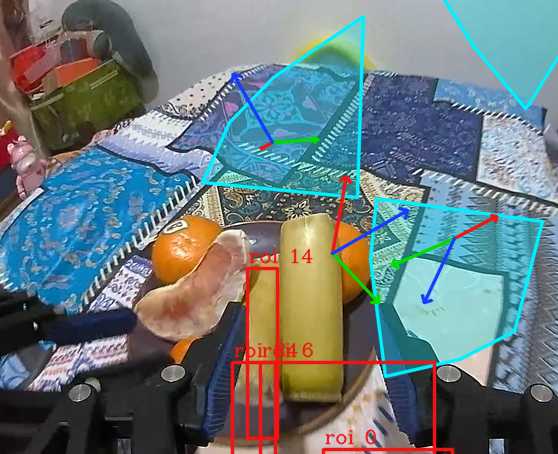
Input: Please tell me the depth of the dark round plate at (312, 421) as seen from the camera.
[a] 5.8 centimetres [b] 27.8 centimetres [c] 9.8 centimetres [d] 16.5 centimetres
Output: d
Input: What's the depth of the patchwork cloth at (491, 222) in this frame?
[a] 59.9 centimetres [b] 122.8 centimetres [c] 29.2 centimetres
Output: c
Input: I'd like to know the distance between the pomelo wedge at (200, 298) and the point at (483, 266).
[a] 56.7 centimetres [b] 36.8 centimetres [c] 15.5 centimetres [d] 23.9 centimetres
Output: d
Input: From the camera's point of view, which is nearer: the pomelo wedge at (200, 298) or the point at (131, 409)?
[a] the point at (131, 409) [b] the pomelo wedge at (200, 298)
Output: a
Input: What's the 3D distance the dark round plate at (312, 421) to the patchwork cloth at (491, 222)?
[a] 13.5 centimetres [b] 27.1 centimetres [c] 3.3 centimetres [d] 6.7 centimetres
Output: b
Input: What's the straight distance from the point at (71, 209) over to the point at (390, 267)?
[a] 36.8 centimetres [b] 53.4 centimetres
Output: a
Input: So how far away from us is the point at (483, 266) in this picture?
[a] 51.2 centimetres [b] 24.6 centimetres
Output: b
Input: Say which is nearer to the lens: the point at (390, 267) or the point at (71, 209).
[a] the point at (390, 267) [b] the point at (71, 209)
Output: a
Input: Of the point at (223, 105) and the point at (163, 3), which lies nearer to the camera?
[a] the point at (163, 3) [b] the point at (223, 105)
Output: b
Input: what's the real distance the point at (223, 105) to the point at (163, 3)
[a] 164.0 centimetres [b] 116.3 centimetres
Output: b
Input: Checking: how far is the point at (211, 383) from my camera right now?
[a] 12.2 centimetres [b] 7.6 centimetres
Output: b
